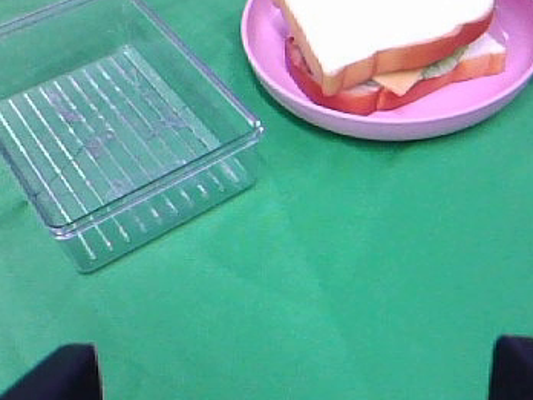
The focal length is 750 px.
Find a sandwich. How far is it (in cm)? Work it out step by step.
Position in the image: (388, 28)
Opposite edges: (285, 52), (493, 6)
Apparent size = sqrt((493 - 285)^2 + (52 - 6)^2) = 213 px
Physical size: about 13.9 cm
Distance from the camera = focal length * physical size / apparent size = 750 * 13.9 / 213 = 48.9 cm
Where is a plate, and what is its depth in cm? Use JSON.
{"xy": [455, 106], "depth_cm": 50.1}
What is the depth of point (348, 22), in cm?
49.5
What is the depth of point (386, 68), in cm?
48.4
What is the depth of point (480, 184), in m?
0.466
